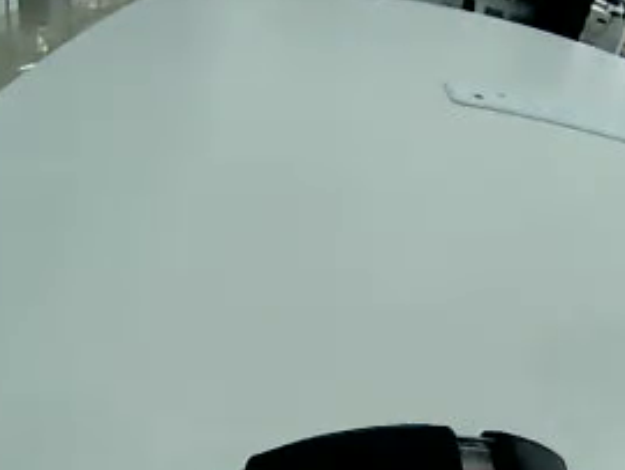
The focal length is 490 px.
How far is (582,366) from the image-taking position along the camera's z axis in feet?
0.64

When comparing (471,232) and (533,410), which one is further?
(471,232)

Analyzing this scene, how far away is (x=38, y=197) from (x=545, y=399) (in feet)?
0.97

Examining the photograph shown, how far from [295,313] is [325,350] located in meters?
0.02

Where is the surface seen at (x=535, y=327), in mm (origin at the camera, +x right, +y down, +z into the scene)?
(105, 43, 213)

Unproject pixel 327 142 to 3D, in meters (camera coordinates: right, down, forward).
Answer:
(0.009, -0.065, 0.343)

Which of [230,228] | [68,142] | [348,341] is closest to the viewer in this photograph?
[348,341]

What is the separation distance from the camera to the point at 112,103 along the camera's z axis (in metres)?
0.38

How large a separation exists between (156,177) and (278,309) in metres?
0.13

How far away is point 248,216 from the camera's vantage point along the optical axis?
0.865ft

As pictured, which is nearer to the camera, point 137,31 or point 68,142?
point 68,142

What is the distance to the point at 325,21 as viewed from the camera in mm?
653

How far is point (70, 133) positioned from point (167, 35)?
0.27m

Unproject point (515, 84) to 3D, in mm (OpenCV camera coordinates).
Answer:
(231, -186, 531)

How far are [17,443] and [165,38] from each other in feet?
1.65

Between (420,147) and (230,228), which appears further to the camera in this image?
(420,147)

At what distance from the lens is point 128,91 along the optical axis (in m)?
0.40

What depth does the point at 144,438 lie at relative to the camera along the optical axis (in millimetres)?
157

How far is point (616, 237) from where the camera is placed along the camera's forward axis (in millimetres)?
286

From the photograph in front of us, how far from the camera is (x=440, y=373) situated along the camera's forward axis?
188 millimetres

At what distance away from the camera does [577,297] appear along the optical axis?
0.23 meters

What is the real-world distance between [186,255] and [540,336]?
174mm

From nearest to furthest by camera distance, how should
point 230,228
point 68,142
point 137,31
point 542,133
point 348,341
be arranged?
point 348,341 → point 230,228 → point 68,142 → point 542,133 → point 137,31
